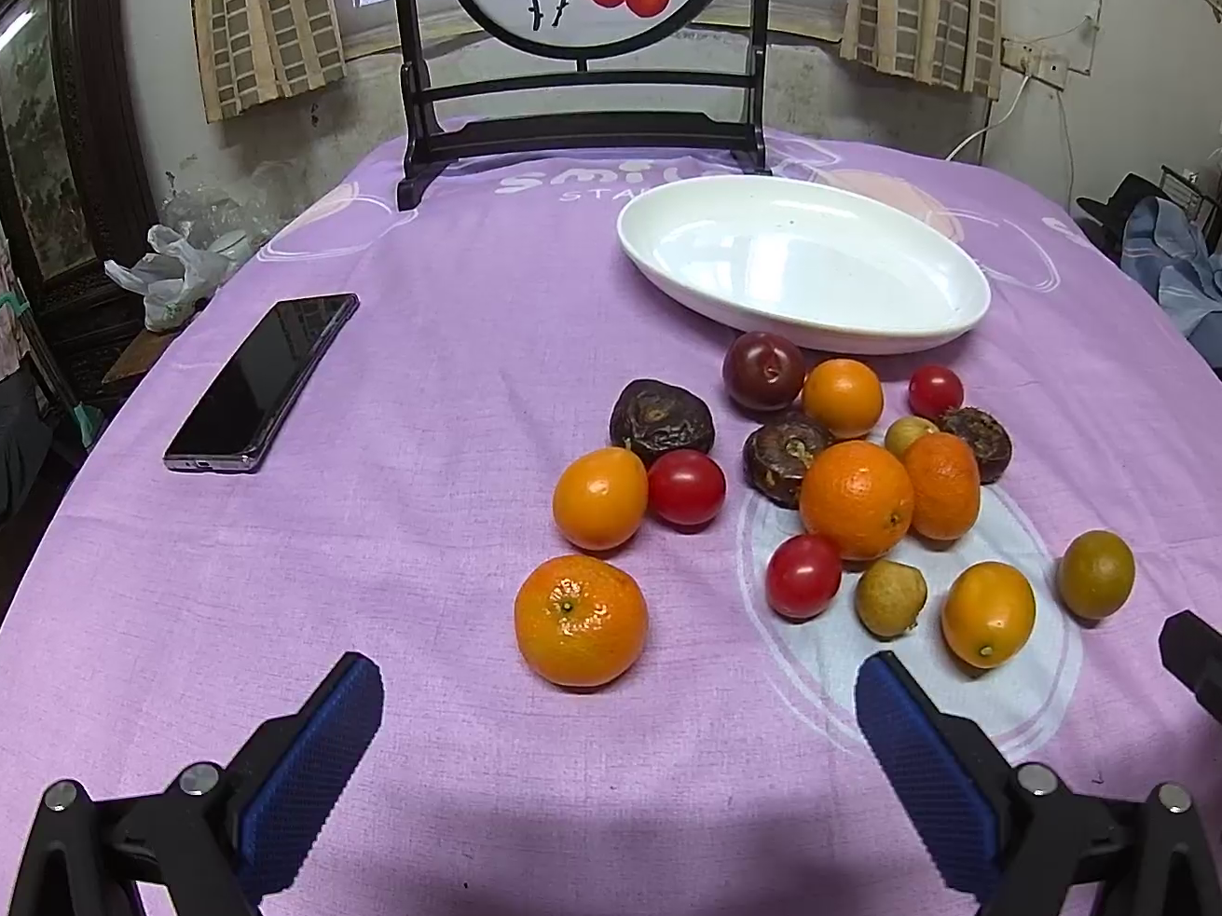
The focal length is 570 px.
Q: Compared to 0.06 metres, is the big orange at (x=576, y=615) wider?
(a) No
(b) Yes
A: a
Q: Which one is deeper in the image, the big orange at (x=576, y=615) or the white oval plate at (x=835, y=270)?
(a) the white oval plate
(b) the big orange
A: a
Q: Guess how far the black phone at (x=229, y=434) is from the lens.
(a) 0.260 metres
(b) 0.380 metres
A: a
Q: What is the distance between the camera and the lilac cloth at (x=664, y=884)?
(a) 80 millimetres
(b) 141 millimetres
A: b
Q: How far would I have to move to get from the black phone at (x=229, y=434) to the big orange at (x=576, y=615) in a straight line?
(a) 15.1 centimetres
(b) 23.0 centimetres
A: b
